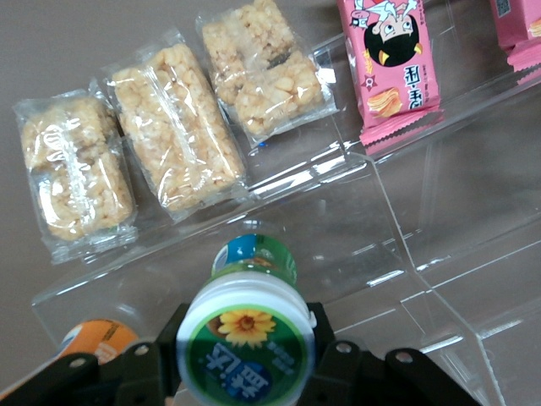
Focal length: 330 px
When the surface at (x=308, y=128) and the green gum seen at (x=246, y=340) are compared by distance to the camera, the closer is the green gum seen at (x=246, y=340).
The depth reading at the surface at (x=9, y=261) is 0.295 m.
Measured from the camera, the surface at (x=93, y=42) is 0.263 m away.
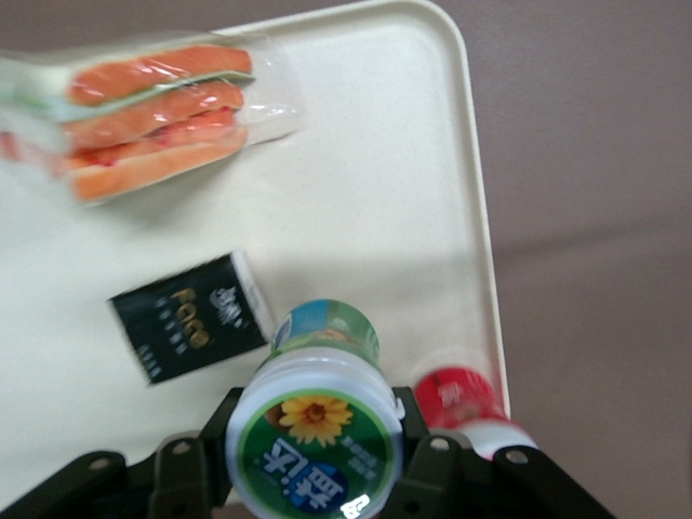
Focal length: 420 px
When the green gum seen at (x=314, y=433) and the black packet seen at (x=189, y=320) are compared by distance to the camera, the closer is the green gum.
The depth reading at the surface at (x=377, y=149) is 0.229 m.
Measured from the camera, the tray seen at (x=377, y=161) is 0.230 m away.
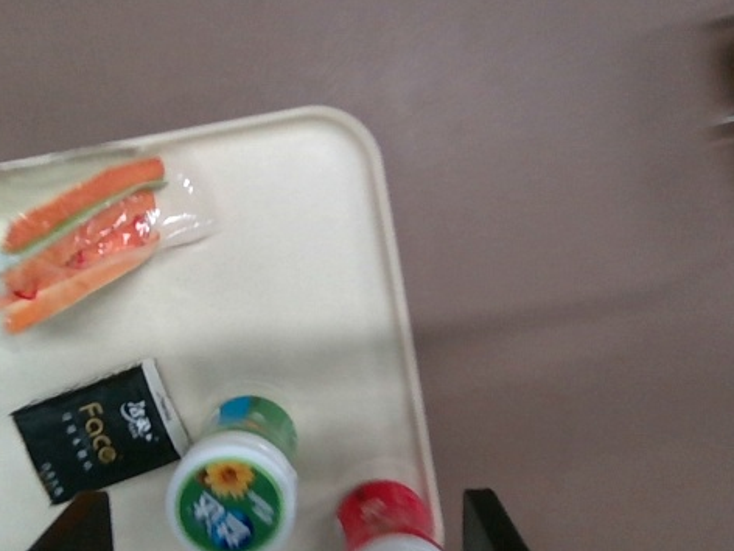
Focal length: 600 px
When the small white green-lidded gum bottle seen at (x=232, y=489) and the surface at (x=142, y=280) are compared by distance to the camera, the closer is the small white green-lidded gum bottle seen at (x=232, y=489).
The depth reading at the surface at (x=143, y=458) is 0.300 m.
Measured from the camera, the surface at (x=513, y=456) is 0.338 m away.
